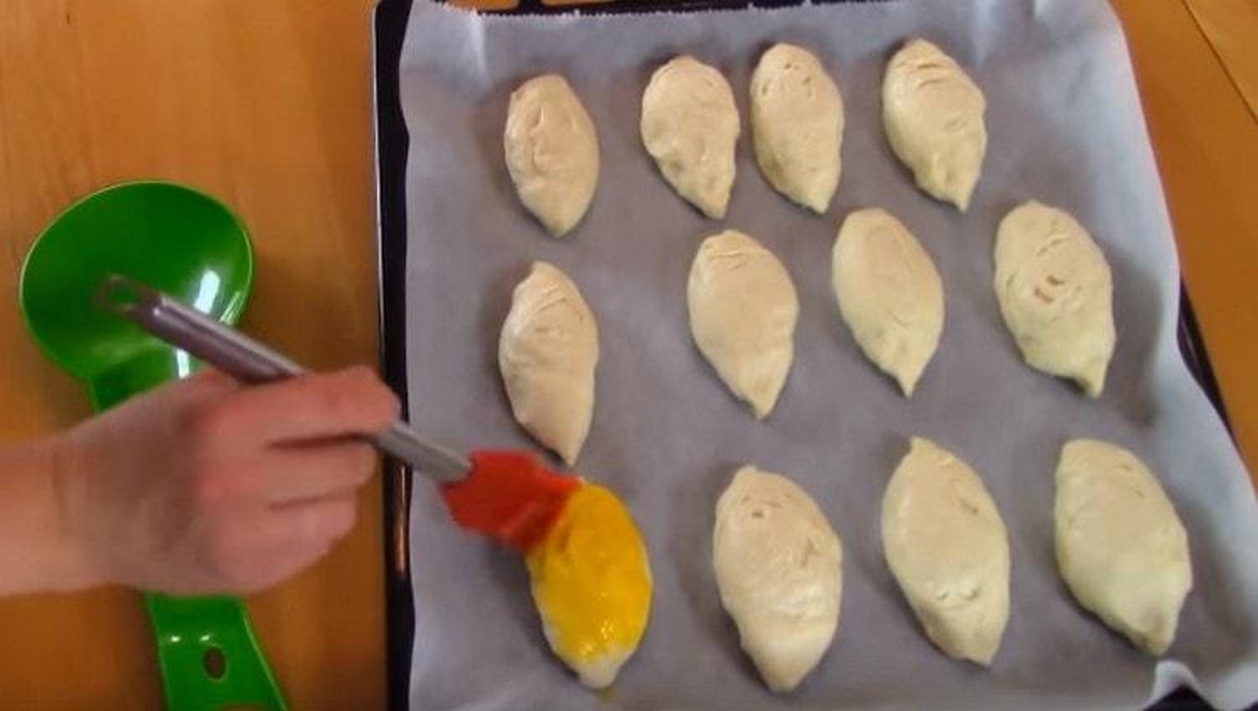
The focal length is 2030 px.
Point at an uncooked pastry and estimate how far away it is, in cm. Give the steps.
Pixel: (777, 574)
Edges: (755, 468), (797, 685)
Span in the image = √((797 - 755)² + (685 - 468)²) = 221 px
Real span ≈ 10.0 cm
Distance = focal length × real span / span in the image = 2030 × 10.0 / 221 = 91.9 cm
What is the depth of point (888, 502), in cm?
95.8
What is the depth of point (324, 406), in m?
0.768
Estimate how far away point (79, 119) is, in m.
1.044
